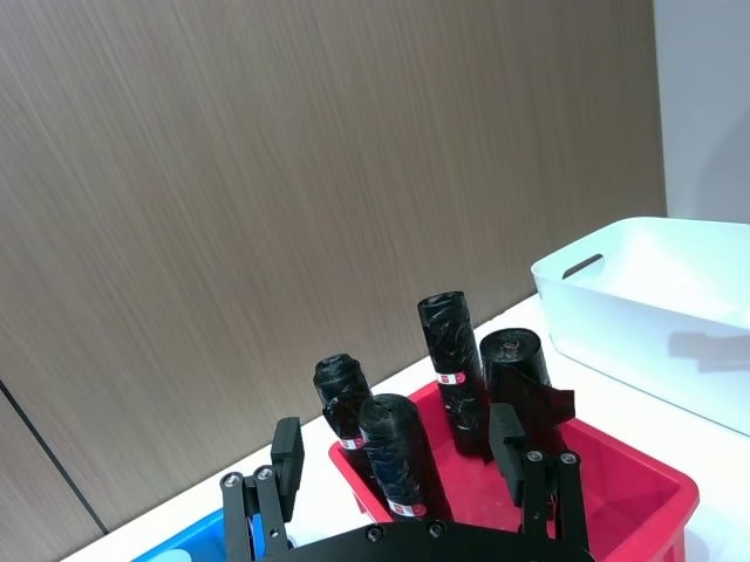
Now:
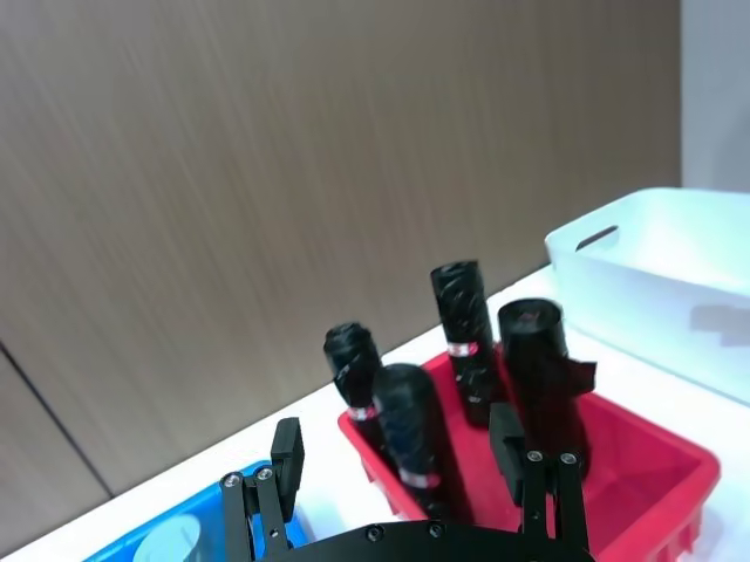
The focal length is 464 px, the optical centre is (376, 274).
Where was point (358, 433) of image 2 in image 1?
[348, 464]
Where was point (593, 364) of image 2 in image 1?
[572, 392]
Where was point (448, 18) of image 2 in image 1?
[432, 60]
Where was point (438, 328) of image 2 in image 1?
[431, 356]
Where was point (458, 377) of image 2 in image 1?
[448, 406]
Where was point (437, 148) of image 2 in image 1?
[425, 181]
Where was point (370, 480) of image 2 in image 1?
[362, 511]
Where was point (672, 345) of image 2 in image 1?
[655, 371]
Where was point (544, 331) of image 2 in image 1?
[524, 361]
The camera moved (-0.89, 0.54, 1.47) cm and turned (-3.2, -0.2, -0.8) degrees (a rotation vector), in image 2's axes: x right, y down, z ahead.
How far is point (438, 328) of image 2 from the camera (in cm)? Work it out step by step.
In image 1: (431, 356)
Lens distortion: small
Corrected for the turn = (431, 356) rotated by (3.2, 0.2, 0.8) degrees = (431, 330)
Shift in x = 431 - 438 = -7 px, too small to triangulate
Depth ≈ 65.2 cm
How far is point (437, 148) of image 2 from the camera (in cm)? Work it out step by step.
In image 1: (425, 181)
Lens distortion: small
Corrected for the turn = (425, 181) rotated by (3.2, 0.2, 0.8) degrees = (429, 154)
Shift in x = 429 - 437 = -8 px, too small to triangulate
Depth ≈ 59.1 cm
